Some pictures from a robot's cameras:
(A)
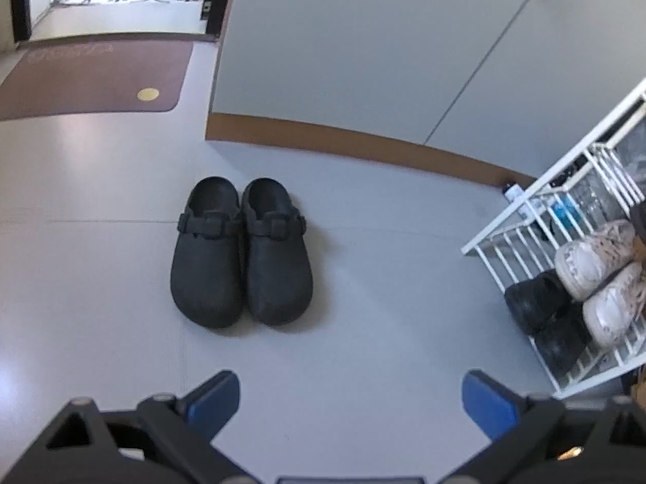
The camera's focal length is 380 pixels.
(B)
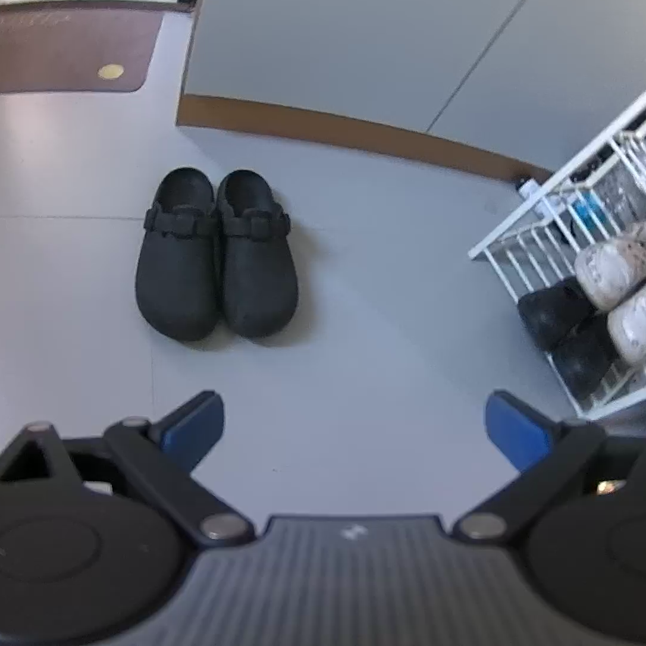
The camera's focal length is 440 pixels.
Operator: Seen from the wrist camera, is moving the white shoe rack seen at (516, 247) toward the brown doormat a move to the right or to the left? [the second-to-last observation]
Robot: left
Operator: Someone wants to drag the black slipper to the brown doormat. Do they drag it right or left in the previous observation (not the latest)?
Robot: left
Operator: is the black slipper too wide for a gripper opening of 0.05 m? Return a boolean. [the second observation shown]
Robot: true
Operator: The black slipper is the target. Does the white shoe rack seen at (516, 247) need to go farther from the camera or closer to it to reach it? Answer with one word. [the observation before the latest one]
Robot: closer
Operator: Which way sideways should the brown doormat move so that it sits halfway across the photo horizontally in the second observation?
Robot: right
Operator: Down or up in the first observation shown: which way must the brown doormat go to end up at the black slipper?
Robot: down
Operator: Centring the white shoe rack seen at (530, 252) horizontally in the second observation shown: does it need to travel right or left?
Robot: left
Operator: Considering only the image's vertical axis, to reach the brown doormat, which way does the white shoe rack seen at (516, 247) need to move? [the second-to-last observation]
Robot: up
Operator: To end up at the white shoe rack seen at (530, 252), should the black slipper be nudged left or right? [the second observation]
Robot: right
